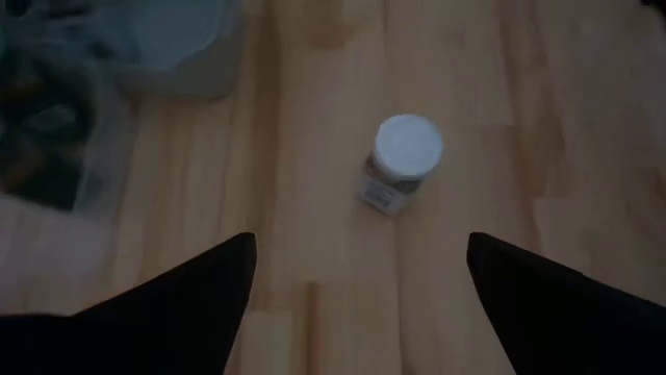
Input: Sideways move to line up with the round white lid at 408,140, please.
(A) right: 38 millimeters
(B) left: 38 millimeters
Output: A
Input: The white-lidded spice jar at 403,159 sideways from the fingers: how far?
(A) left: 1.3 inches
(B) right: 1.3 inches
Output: B
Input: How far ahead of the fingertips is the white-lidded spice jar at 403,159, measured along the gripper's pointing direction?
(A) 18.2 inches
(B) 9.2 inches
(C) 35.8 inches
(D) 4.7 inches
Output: D
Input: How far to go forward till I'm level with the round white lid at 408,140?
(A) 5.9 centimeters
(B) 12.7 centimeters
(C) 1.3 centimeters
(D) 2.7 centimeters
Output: B
